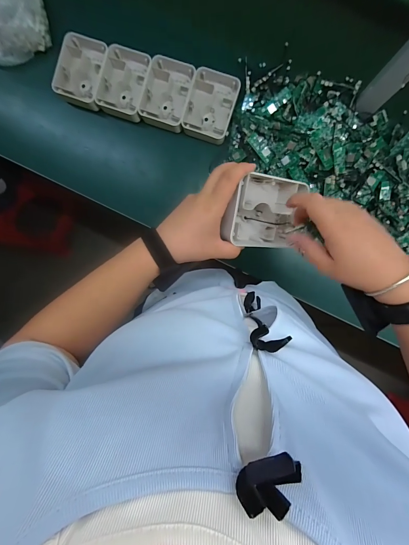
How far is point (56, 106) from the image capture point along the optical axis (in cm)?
61.1

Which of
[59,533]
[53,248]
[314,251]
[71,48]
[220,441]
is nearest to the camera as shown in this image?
[59,533]

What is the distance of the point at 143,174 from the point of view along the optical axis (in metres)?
0.638

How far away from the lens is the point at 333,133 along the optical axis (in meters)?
0.520

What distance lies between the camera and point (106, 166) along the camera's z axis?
62.3 centimetres

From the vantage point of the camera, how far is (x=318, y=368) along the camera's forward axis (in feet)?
0.769

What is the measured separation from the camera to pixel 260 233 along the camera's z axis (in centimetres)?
42.0

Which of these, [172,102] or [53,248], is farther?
[53,248]

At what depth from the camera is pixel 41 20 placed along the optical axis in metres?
0.559

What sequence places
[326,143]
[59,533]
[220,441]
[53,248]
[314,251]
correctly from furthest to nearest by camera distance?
[53,248]
[326,143]
[314,251]
[220,441]
[59,533]

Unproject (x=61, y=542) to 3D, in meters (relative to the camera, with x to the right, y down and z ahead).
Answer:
(-0.069, 0.131, 0.129)

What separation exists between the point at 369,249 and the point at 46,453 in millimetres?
319

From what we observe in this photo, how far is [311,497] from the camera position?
15.9cm

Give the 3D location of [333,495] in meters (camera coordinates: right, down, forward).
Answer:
(0.078, 0.134, 0.162)

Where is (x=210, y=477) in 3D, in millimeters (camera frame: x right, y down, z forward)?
(3, 123, 161)

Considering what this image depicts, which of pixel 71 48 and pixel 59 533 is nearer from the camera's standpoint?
pixel 59 533

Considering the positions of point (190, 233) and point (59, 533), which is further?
point (190, 233)

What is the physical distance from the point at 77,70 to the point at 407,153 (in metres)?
0.712

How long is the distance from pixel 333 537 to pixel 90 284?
325 mm

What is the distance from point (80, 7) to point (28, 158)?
1.088 ft

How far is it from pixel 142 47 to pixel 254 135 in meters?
0.306

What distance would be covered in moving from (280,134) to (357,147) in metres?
0.148

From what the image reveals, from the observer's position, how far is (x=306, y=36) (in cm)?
60.0
